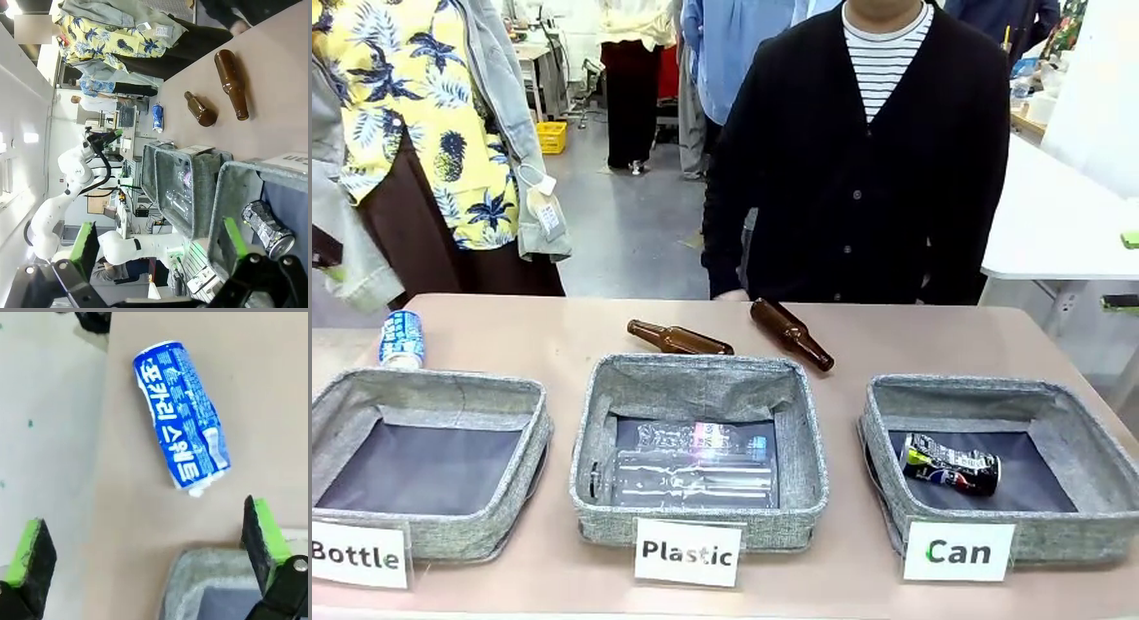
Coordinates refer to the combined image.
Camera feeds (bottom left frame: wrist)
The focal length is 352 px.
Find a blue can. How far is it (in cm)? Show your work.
Location: (184, 418)
Edge pixels: (157, 344), (208, 484)
Span in the image = sqrt((208 - 157)**2 + (484 - 344)**2) = 149 px
Physical span ~ 13.0 cm
Distance from the camera = focal length * physical span / span in the image = 352 * 13.0 / 149 = 30.7 cm
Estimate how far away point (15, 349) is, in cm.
125.2
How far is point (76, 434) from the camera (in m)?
1.200
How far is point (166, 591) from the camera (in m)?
0.301
